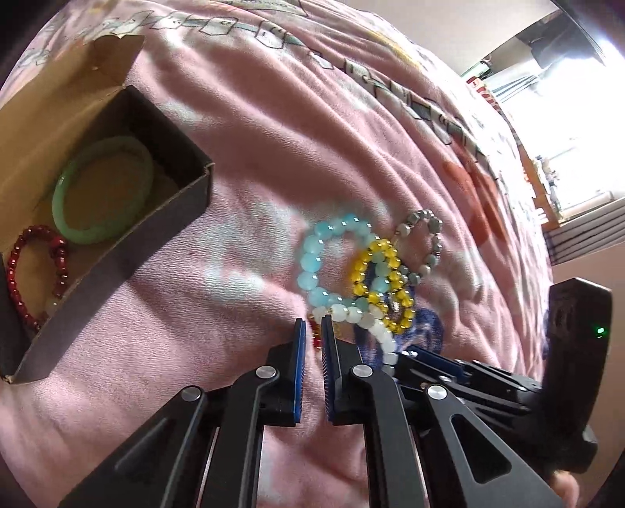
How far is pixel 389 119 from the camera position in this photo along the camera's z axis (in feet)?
0.665

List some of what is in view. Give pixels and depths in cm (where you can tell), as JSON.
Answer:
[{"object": "red bracelet", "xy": [37, 273]}, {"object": "green bangle", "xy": [103, 191]}, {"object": "open cardboard box", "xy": [117, 250], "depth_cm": 7.1}, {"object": "bright window", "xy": [578, 117]}]

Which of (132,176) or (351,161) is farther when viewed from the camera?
(351,161)

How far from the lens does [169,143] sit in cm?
9.6

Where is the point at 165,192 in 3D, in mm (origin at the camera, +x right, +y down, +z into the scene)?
(-83, -43, 115)

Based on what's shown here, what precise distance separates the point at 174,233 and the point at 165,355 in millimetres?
63

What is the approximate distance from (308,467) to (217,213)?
16.4 cm

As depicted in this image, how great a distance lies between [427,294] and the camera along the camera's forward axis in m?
0.188

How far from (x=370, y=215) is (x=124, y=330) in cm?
16.8

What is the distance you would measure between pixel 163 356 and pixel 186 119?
146mm

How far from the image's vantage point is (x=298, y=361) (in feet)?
0.298

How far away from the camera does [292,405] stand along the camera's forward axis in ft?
0.231

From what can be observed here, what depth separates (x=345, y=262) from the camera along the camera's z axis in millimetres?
153

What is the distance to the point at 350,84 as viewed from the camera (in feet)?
0.625

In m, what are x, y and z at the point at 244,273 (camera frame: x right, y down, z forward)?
(-0.036, 0.003, 0.125)

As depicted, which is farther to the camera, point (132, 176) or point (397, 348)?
point (397, 348)

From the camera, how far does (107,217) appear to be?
95 millimetres

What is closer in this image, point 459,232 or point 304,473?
point 304,473
